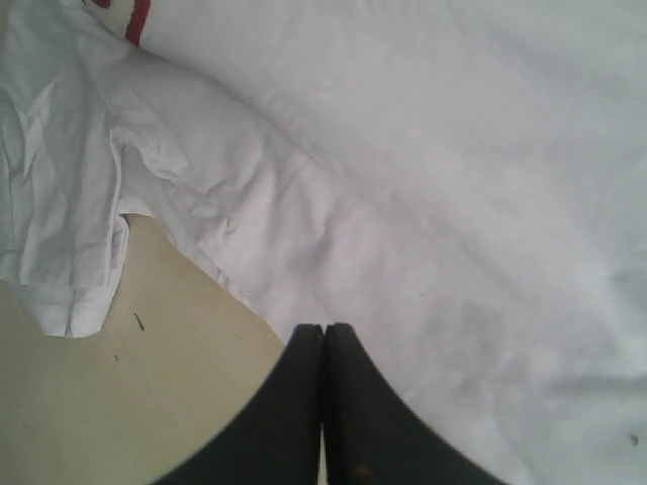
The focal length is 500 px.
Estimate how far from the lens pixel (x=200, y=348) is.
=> 29.5 cm.
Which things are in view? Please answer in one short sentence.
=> A white cloth item with a red marking, a light tan surface and a black gripper are in view.
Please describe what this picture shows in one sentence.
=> A dark gripper is positioned above a white cloth item, possibly a shirt, that lies partly folded on a light tan surface, with a red marking visible near the top left.
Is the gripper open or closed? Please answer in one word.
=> Closed
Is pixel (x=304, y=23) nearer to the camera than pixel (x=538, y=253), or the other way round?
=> Pixel (x=538, y=253).
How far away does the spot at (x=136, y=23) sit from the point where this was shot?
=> 29.7 cm.
